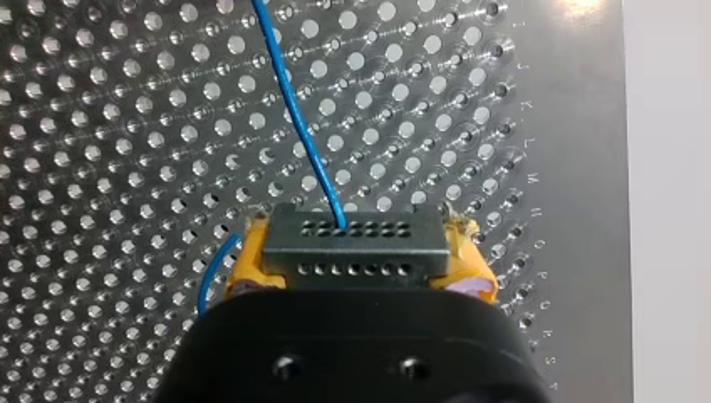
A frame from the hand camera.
What's the distance from my viewpoint to the perforated table @ <126, 126>?
A) 7.9 in
B) 12.2 in
Answer:
B
camera to pixel <599, 187> distance pls
A) 4.1 in
B) 7.1 in
C) 12.0 in
D) 20.5 in
Answer:
C
Checking: how far is pixel <688, 251> from my camera right now?
A) 13.3 in
B) 27.1 in
C) 19.0 in
Answer:
A
So how far away from us is pixel <416, 151> in this picture?
A) 12.0 in
B) 19.6 in
Answer:
A
